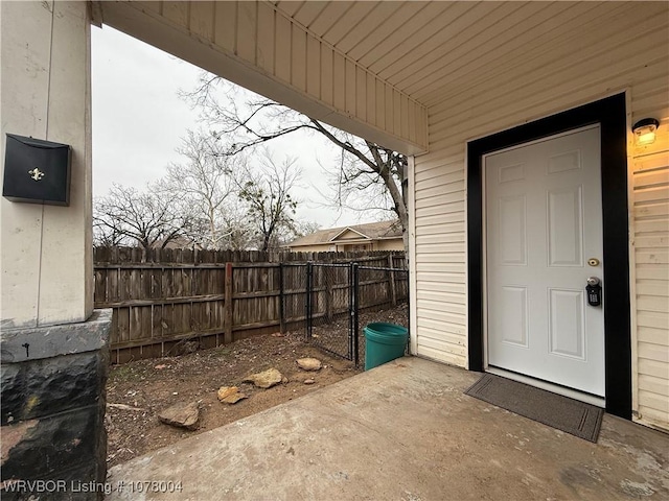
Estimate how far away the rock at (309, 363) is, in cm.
365.2
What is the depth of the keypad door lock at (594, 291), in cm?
204.2
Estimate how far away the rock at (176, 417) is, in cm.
248.2
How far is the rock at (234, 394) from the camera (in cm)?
290.8
